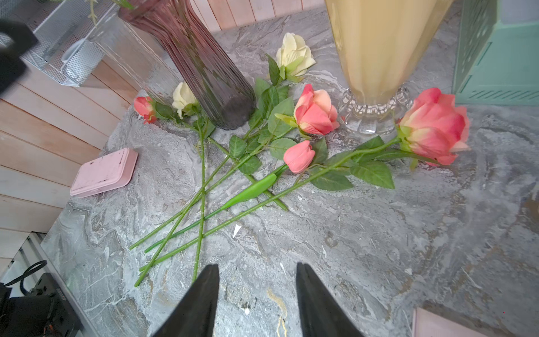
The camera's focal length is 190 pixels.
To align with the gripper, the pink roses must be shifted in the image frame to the left.
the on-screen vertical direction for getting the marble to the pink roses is up
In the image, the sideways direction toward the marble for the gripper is right.
